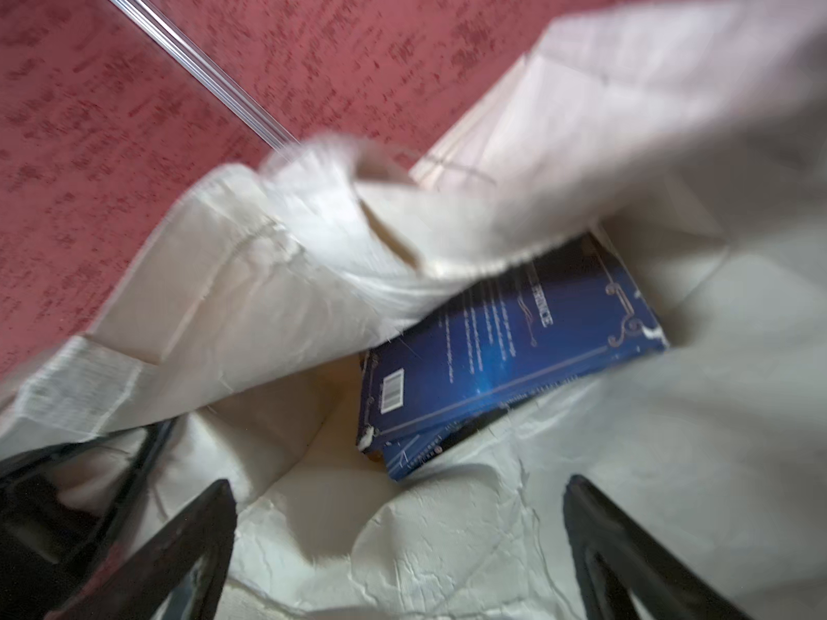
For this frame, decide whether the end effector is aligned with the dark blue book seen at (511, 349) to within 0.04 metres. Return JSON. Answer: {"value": false}
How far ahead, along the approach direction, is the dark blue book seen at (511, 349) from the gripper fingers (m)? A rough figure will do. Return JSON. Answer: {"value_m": 0.12}
